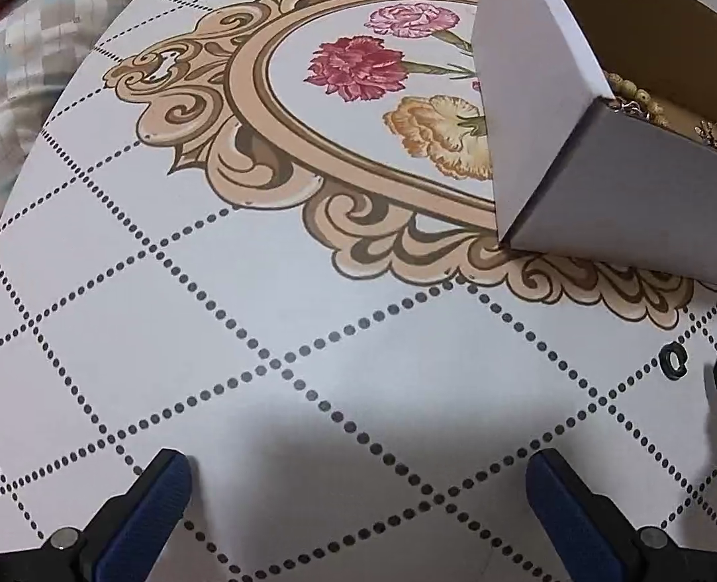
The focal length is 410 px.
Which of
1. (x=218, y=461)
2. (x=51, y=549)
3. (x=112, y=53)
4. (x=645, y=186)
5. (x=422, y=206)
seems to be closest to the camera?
(x=51, y=549)

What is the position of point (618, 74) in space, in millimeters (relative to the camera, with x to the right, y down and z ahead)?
(133, -117, 157)

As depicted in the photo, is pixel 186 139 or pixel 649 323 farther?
pixel 186 139

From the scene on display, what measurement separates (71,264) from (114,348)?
0.043m

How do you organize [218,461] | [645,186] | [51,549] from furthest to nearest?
[218,461] → [645,186] → [51,549]

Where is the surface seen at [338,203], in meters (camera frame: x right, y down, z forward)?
(-0.007, -0.029, 0.134)

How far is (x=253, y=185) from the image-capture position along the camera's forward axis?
13.7 centimetres

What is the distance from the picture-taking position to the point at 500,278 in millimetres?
125

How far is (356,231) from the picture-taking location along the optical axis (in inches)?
5.13

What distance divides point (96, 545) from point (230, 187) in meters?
0.118

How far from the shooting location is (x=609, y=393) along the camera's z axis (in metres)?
0.112

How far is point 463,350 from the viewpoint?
11.7 centimetres

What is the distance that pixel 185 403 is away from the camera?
0.112m

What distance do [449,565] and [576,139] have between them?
11.6 cm

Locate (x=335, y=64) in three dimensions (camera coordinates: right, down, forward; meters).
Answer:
(-0.010, -0.100, 0.159)

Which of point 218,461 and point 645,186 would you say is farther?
point 218,461

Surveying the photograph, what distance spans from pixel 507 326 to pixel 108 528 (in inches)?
4.76

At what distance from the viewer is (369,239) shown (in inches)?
5.09

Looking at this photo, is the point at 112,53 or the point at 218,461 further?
the point at 112,53

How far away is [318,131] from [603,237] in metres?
0.107

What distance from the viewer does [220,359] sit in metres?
0.116

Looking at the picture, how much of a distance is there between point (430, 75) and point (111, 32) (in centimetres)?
20.0

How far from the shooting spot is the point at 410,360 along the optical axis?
116mm
